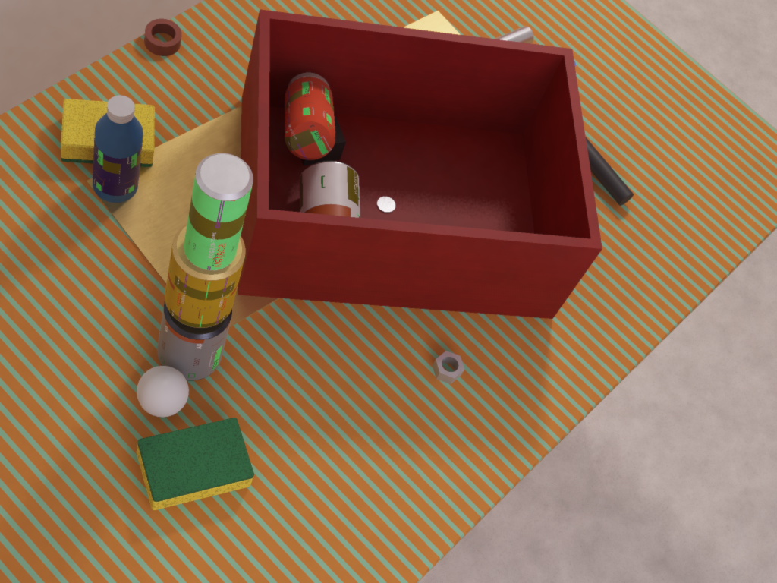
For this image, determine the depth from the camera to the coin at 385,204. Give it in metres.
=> 1.60
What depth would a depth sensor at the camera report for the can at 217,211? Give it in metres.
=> 1.15
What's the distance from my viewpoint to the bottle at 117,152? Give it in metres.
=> 1.43
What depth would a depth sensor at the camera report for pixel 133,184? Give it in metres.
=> 1.50
